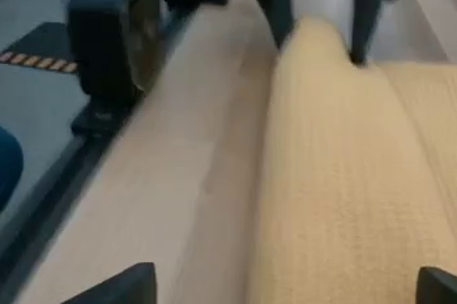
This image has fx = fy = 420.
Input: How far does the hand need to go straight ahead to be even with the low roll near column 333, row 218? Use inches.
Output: 1.5 inches
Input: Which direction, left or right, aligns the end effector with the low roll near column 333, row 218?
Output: right
